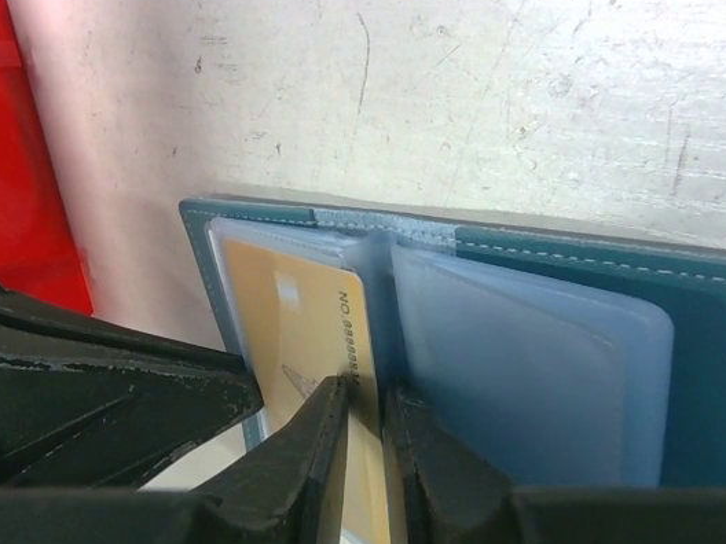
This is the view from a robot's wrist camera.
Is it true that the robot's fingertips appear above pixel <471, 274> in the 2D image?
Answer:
No.
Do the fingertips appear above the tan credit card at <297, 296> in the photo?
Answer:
No.
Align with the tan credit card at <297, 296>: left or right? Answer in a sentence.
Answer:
Relative to the end effector, the tan credit card at <297, 296> falls on the left.
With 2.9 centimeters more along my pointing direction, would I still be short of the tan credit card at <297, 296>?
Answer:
No.
